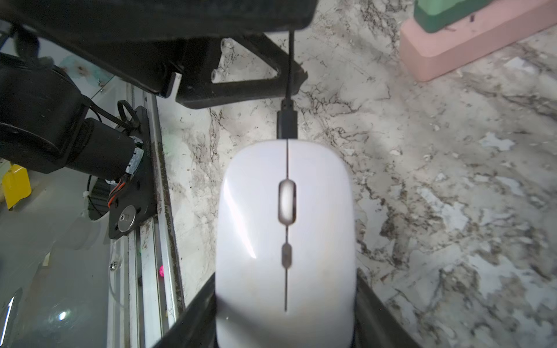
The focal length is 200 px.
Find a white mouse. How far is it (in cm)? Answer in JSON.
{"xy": [285, 290], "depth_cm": 6.8}
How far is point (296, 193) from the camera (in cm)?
7.5
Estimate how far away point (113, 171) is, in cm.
25.1
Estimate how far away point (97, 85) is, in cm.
45.0
